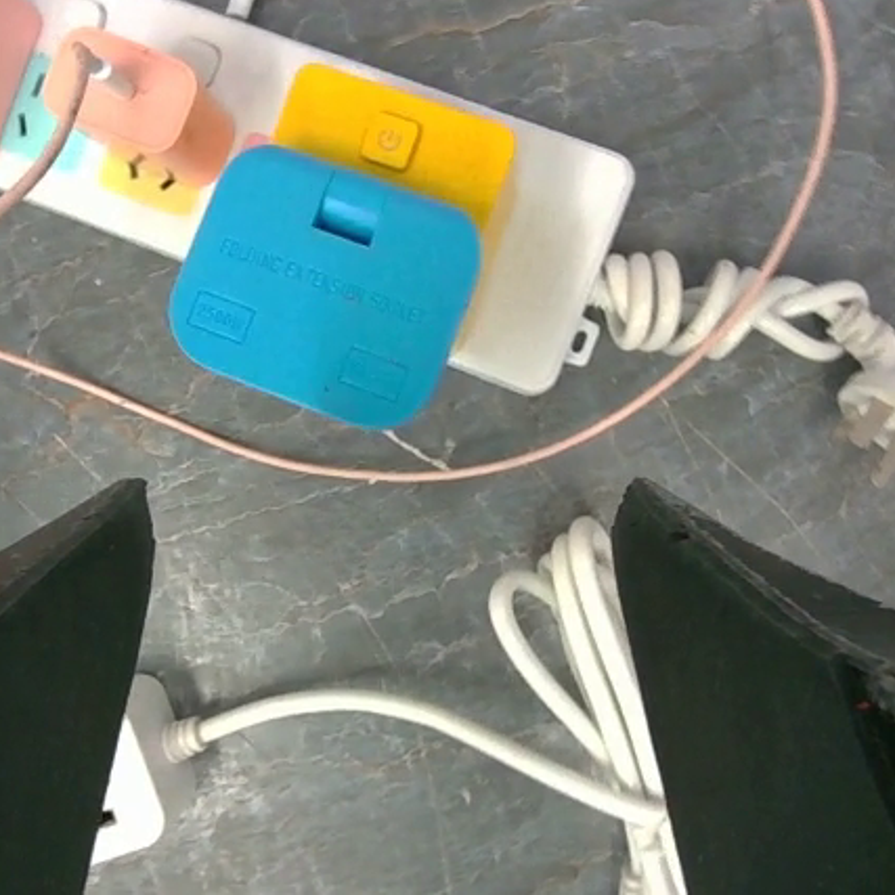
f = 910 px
Operator: If a pointer moved straight across the picture from right to left, would it pass the strip before the blue plug?
(A) yes
(B) no
Robot: A
Operator: To help someone find the blue plug, should I tell them to look left of the strip in the image?
(A) yes
(B) no
Robot: A
